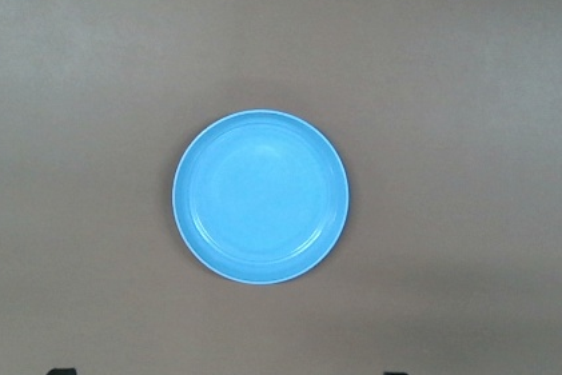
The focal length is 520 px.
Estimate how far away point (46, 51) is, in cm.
58.4
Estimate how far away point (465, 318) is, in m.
0.63
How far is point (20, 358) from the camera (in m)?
0.62
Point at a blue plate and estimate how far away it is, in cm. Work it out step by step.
Position in the image: (260, 183)
Opposite edges: (172, 196), (347, 196)
Span in pixels = 347 − 172 = 175 px
True span ≈ 19.9 cm
Depth = focal length × true span ÷ span in pixels = 520 × 19.9 ÷ 175 = 59.1 cm
